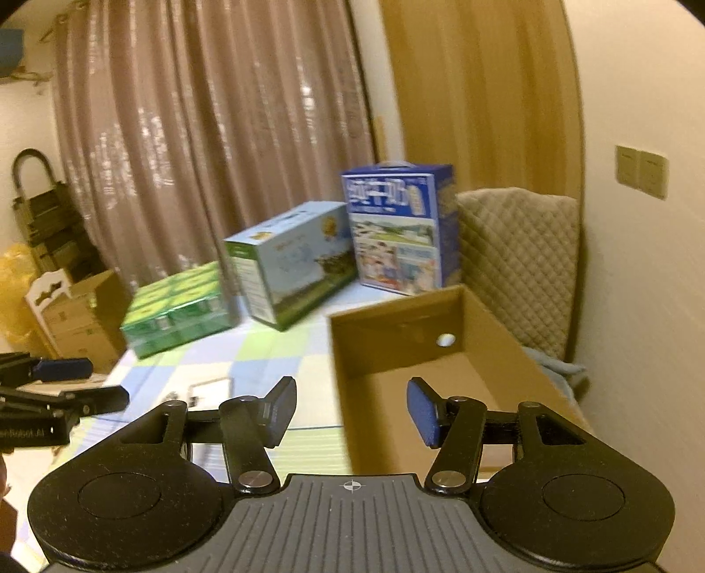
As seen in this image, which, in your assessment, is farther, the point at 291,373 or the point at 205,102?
the point at 205,102

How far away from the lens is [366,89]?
1.256 metres

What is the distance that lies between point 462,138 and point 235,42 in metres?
1.316

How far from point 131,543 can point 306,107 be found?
5.211 feet

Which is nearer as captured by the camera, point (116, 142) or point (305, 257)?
point (305, 257)

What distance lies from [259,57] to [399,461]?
1.654 meters

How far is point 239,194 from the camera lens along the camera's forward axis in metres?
1.500

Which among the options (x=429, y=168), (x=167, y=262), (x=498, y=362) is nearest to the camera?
(x=498, y=362)

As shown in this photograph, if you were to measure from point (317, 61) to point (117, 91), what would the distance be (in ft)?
3.686

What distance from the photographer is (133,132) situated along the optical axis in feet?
4.333

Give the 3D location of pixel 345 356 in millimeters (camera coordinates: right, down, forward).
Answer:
(-9, 81, 517)

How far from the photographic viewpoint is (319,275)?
29.47 inches

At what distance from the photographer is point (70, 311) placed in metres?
1.046

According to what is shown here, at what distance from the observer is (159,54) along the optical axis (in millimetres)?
1120

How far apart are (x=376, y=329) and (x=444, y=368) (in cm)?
13.5

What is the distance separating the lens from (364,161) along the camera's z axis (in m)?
1.461

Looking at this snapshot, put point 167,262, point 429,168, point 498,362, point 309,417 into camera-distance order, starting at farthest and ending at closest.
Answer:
point 167,262
point 429,168
point 309,417
point 498,362

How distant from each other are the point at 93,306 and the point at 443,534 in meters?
1.470

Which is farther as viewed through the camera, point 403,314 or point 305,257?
point 305,257

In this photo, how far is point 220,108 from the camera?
1290 millimetres

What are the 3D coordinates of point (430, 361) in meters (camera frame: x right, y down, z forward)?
(0.133, 0.095, 0.542)

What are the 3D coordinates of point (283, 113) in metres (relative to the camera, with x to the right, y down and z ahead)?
(-0.319, -0.903, 1.352)

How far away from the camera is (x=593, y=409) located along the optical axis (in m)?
0.771
